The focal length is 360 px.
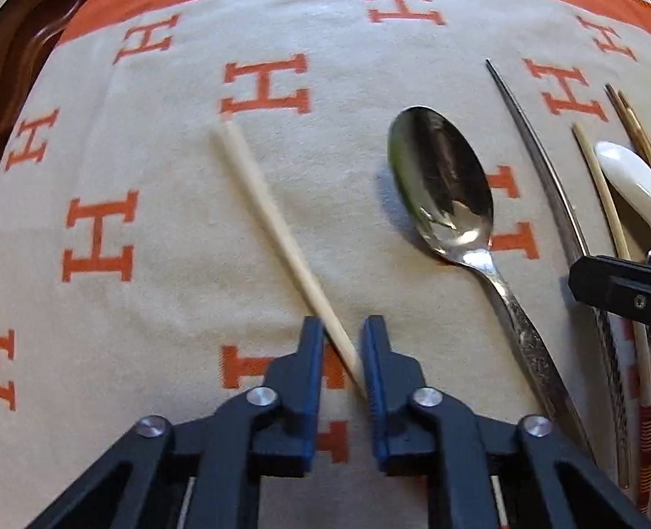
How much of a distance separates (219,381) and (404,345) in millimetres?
72

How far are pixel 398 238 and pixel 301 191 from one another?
0.045 metres

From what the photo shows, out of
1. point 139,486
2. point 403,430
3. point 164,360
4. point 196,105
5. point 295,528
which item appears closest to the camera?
point 139,486

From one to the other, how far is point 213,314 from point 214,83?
125 mm

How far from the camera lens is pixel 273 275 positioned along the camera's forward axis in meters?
0.141

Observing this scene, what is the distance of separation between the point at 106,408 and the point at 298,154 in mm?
145

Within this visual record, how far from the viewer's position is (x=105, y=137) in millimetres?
169

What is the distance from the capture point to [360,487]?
0.116 metres

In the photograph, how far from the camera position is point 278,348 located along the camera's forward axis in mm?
133

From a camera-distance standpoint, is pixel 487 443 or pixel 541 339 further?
pixel 541 339

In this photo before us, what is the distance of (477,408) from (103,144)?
227mm

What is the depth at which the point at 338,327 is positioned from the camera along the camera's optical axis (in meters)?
0.133

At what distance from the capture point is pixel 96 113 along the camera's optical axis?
0.577 ft

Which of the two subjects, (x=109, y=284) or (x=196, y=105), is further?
(x=196, y=105)

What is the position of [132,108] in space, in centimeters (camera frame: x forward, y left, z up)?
(17.3, 11.4, 8.9)

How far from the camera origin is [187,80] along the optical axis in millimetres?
175

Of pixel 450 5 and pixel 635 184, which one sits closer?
pixel 635 184

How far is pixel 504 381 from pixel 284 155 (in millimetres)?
135

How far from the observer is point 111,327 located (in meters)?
0.139

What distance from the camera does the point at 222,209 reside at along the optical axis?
150 millimetres

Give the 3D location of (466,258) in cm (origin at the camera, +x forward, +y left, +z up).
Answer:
(13.3, -5.5, 0.2)

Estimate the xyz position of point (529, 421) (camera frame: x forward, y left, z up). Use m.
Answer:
(0.068, -0.047, -0.038)

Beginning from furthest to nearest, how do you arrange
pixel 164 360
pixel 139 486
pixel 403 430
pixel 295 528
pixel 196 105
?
pixel 196 105 → pixel 164 360 → pixel 295 528 → pixel 403 430 → pixel 139 486
